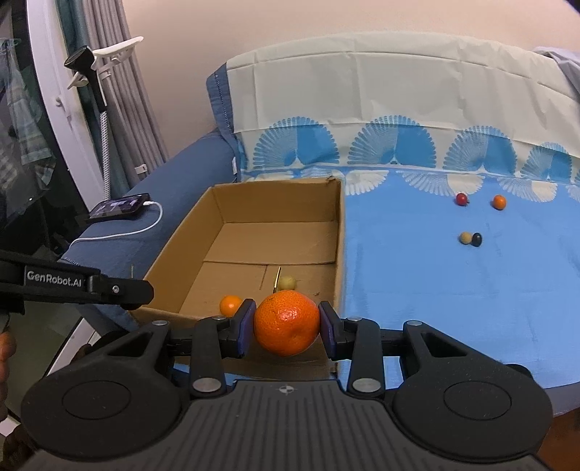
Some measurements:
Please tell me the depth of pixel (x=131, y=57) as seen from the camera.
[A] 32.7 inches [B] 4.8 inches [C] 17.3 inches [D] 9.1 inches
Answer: [A] 32.7 inches
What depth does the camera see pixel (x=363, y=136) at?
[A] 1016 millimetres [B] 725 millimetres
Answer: [B] 725 millimetres
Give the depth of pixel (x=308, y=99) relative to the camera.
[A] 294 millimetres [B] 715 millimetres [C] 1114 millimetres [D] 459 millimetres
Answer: [B] 715 millimetres
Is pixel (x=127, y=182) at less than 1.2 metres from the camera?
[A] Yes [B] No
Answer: [A] Yes
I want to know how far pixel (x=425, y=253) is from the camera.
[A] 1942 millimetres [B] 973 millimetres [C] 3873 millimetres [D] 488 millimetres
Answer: [D] 488 millimetres
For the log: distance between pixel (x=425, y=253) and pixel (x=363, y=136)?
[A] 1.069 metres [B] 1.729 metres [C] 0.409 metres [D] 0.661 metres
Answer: [C] 0.409 metres
